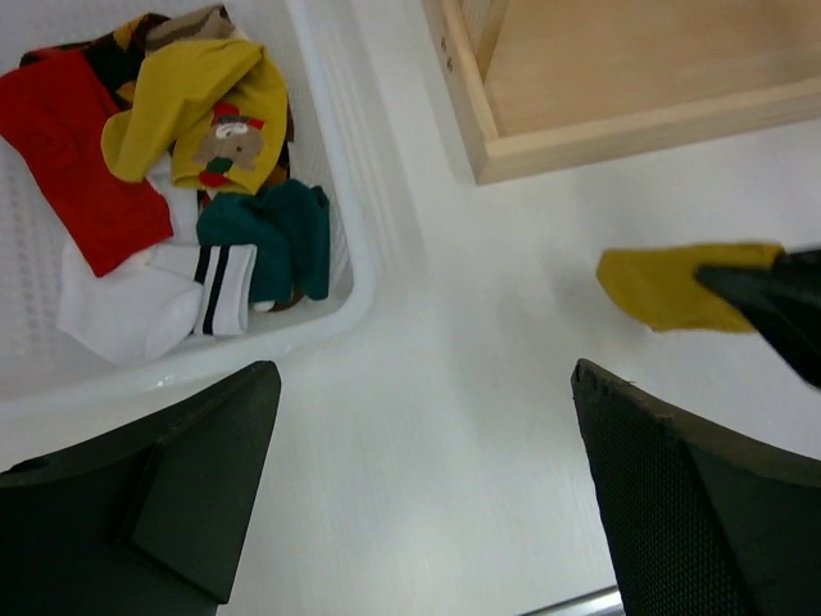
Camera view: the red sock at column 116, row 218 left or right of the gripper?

left

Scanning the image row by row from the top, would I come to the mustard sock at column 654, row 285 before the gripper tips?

yes

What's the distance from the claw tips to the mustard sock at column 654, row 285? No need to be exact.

about 8 in

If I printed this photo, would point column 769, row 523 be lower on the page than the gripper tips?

yes

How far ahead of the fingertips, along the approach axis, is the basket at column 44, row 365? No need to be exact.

about 4 in

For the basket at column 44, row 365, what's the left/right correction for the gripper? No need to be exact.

left 10 in

